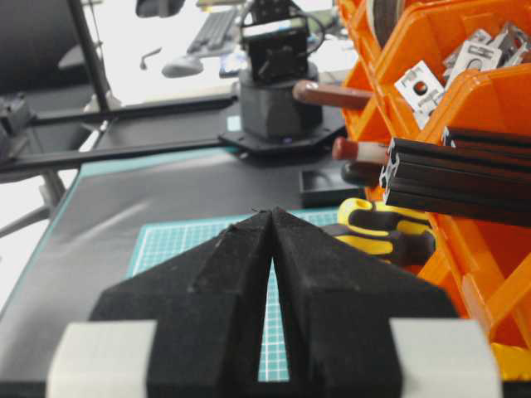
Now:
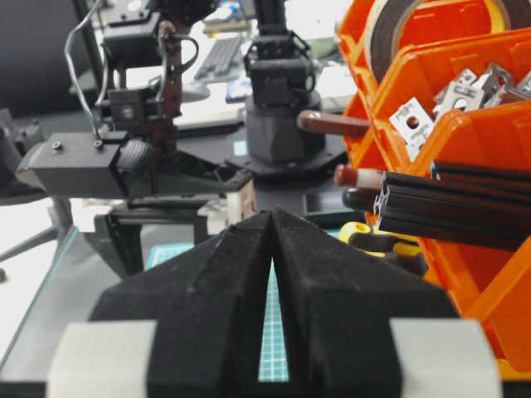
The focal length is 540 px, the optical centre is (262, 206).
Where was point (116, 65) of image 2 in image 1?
moved
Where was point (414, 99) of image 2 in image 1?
[422, 62]
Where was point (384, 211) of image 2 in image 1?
[392, 182]
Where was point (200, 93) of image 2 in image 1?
[193, 67]
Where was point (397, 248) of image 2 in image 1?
[402, 226]
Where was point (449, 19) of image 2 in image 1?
out of view
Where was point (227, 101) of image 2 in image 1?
[221, 76]
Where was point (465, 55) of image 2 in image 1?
[479, 13]
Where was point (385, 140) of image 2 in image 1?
[390, 108]
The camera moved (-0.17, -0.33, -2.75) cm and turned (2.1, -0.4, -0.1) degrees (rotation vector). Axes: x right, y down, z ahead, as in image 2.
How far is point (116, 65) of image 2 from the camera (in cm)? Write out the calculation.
Match in image 1: it moved, so can't triangulate
Depth by eye ≈ 40.0 cm
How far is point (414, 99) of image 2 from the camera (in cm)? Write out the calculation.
Match in image 1: (422, 62)
Lens distortion: small
Corrected for the turn = (422, 62) rotated by (-2.1, 0.4, 0.1) degrees = (425, 83)
Shift in y = 83 - 99 = -16 px
Pixels from centre = 83 - 206 = -123 px
Depth = (focal length · move down - pixels from centre · move ahead) / shift = (540 · (-0.33) - (-123) · (-2.75)) / (-16) = (-178.2 - 338.25) / (-16) = -516.45 / (-16) = 32.3 cm
